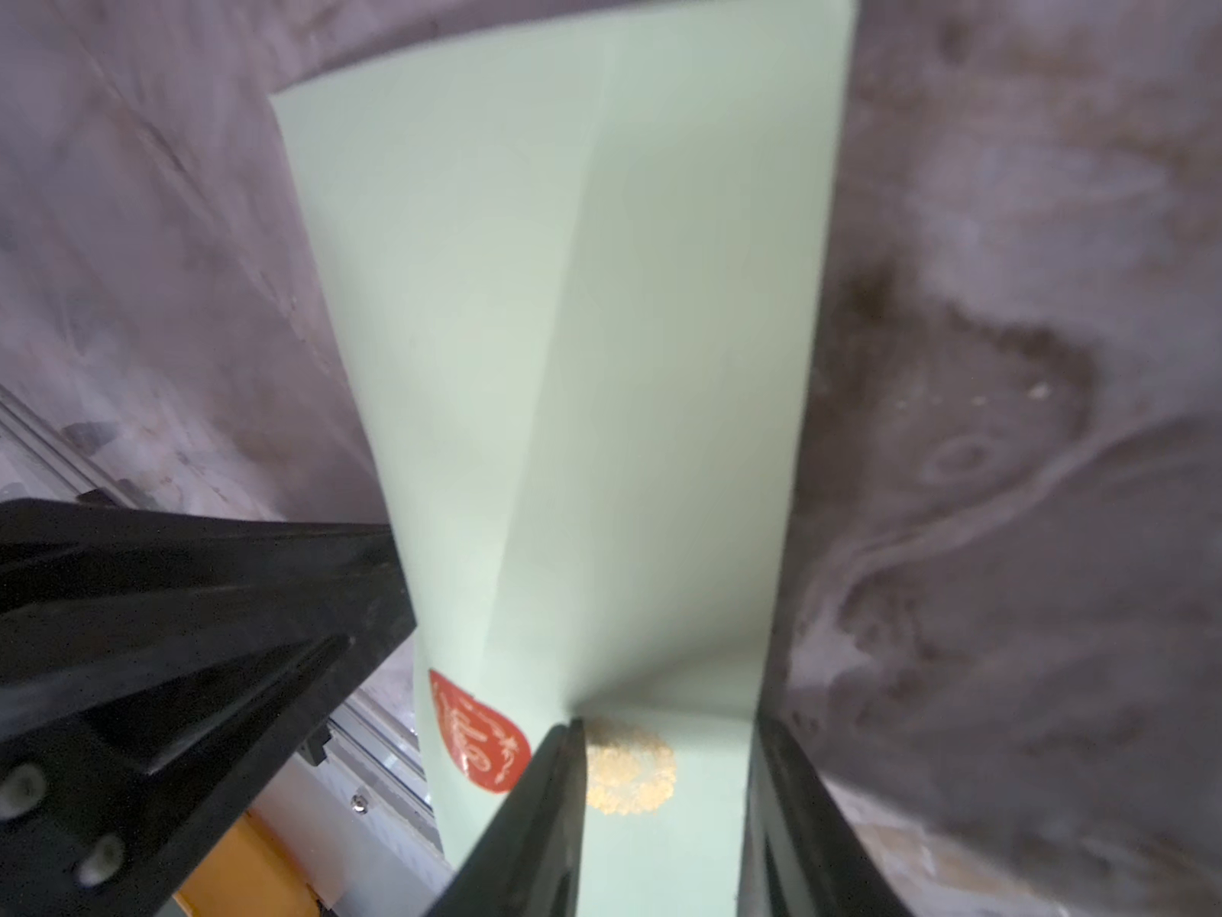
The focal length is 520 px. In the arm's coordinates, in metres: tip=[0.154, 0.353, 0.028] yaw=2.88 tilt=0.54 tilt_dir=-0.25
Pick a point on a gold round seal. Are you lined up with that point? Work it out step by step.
Gold round seal: at (630, 766)
Where the gripper would land: (673, 744)
Offset right in the image ≈ -0.007 m
Offset up in the image ≈ -0.008 m
Image right, in the arm's axes = (cos(yaw), sin(yaw)) = (cos(2.88), sin(2.88)) = (-0.966, 0.259)
Image up, in the arm's axes = (-sin(yaw), cos(yaw)) = (-0.259, -0.966)
Move = offset right × image right + offset up × image up = -0.007 × (-0.966, 0.259) + (-0.008) × (-0.259, -0.966) = (0.009, 0.006) m
Target = tip + move = (0.154, 0.353) + (0.009, 0.006) = (0.163, 0.359) m
Length of the move = √(0.009² + 0.006²) = 0.011 m
Lined up (within 0.02 m)? 0.011 < 0.02, so yes
